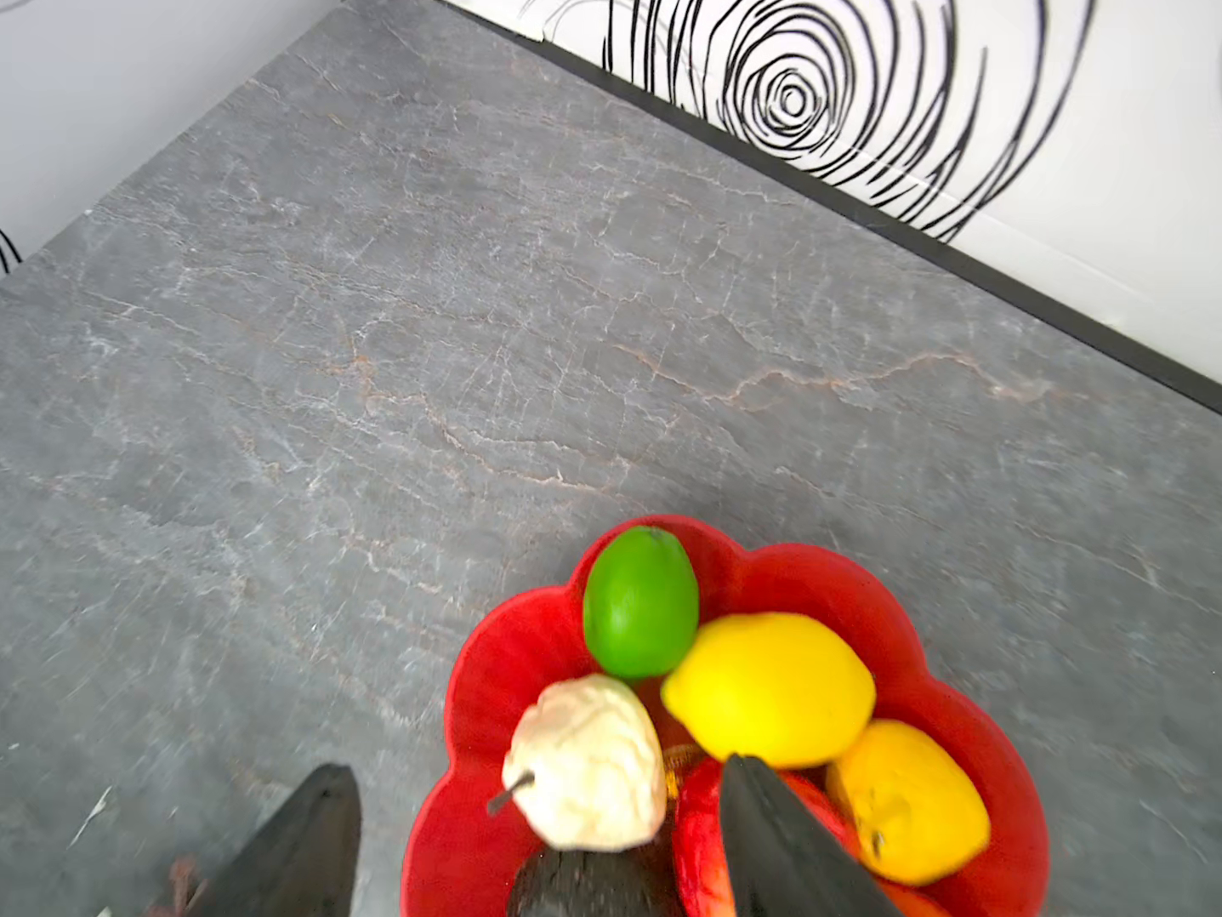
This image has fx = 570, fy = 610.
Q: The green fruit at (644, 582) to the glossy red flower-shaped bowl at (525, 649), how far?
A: approx. 6.7 cm
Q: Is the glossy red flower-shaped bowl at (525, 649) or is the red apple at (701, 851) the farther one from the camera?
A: the glossy red flower-shaped bowl
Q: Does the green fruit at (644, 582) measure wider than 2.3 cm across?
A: yes
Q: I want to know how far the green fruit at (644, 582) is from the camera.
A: approx. 24.4 cm
